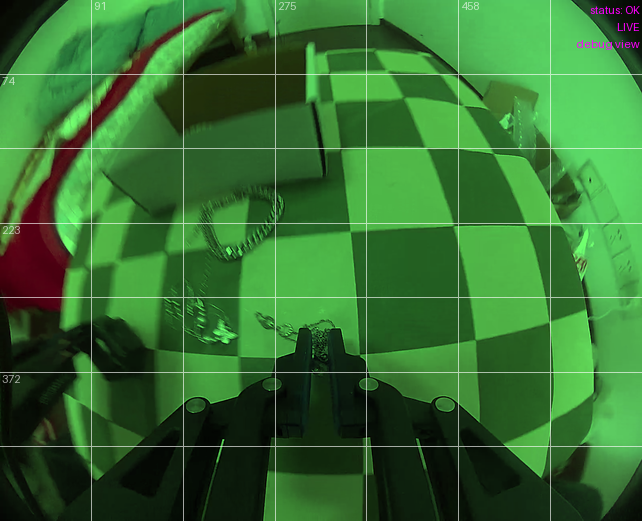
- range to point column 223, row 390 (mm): 138
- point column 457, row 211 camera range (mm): 156
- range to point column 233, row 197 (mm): 184
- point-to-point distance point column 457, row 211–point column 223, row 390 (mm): 203
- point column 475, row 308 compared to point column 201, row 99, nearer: point column 475, row 308
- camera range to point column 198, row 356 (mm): 147
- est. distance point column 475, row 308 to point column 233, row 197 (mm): 195
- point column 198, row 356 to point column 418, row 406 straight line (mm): 140
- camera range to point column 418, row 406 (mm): 68
